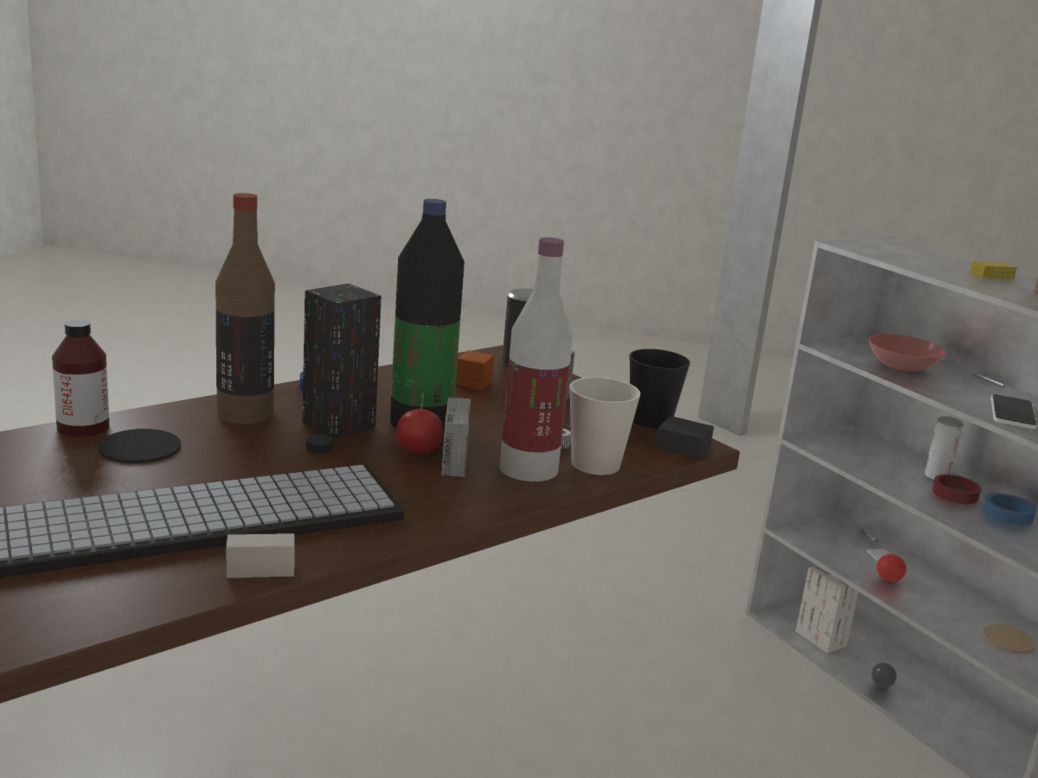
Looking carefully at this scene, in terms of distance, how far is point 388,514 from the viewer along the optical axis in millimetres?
1225

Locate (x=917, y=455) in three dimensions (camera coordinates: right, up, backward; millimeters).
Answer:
(898, -149, -2441)

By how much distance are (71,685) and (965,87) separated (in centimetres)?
368.9

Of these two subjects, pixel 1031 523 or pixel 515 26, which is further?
pixel 515 26

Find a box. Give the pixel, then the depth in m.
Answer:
(456, 436), 1.338 m

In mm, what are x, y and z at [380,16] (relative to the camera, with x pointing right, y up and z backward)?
(-583, 1564, -4547)

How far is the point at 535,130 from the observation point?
14.934 feet

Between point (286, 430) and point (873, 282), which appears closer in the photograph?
point (286, 430)

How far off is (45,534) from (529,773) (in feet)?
3.930

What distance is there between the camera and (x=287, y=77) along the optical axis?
4.724m

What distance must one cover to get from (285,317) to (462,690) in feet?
8.509

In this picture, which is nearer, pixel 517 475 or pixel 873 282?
pixel 517 475

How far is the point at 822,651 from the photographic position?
8.151ft

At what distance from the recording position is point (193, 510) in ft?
3.868

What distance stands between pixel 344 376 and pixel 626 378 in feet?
9.320

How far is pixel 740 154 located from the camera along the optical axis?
3.523 m

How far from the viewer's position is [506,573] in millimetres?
2710

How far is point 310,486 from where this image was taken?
4.129ft

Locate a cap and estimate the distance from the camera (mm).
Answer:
[319, 443], 1385 mm
